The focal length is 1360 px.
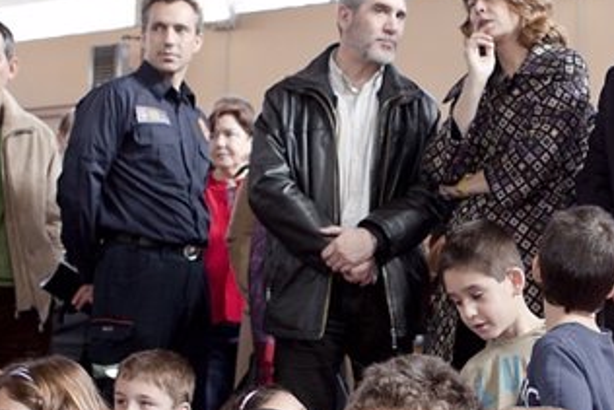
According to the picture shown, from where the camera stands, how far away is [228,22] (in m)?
10.5

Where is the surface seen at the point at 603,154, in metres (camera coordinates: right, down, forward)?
(0.74, -0.13, 3.36)

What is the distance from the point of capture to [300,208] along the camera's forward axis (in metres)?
3.74

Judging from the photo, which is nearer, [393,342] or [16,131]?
[393,342]

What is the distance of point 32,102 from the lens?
1151cm

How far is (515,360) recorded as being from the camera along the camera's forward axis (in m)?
3.05

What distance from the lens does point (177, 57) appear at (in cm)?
464

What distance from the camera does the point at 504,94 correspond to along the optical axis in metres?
3.55

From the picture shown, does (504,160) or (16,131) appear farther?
(16,131)

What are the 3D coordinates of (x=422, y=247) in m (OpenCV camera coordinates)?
(0.33, 0.12, 3.90)

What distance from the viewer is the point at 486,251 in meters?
3.07

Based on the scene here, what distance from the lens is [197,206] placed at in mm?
4572

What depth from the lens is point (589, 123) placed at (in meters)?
3.54

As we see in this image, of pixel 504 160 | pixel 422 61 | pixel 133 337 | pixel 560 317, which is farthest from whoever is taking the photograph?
pixel 422 61

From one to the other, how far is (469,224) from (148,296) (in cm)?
148

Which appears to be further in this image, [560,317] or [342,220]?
[342,220]

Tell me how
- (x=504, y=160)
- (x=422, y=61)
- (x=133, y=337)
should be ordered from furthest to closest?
(x=422, y=61) > (x=133, y=337) > (x=504, y=160)

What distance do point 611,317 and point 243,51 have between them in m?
7.54

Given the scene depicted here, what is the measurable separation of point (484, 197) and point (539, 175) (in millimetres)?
160

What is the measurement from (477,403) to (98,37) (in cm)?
931

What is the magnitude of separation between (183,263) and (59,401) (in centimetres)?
125

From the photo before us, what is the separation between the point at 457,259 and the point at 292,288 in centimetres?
75

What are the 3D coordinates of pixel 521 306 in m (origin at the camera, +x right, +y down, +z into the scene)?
(0.50, 0.23, 3.13)
